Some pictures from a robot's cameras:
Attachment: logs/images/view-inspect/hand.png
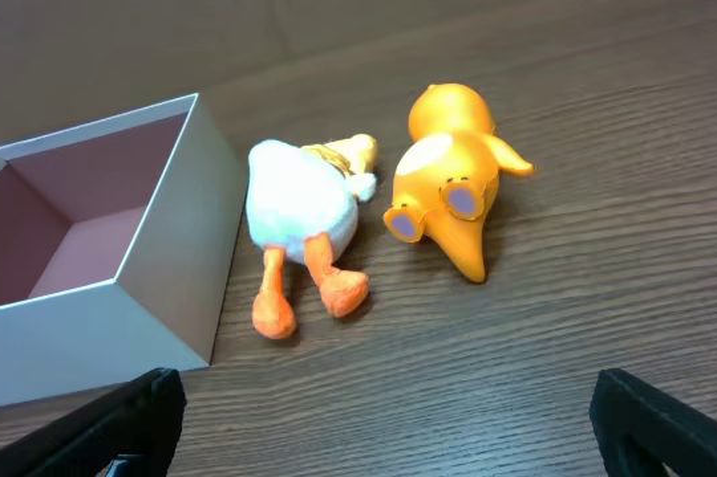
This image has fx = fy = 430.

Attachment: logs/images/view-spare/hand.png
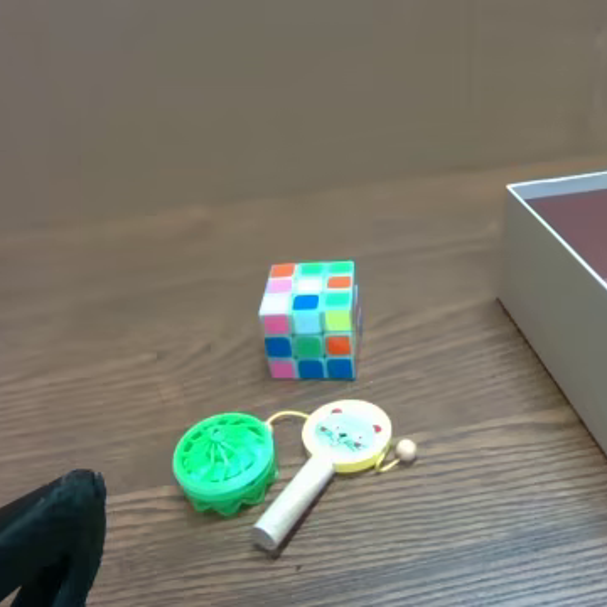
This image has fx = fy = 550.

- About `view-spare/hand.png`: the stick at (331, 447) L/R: left
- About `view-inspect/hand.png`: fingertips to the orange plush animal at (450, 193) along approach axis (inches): 6.1
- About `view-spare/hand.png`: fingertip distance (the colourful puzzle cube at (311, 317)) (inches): 9.3
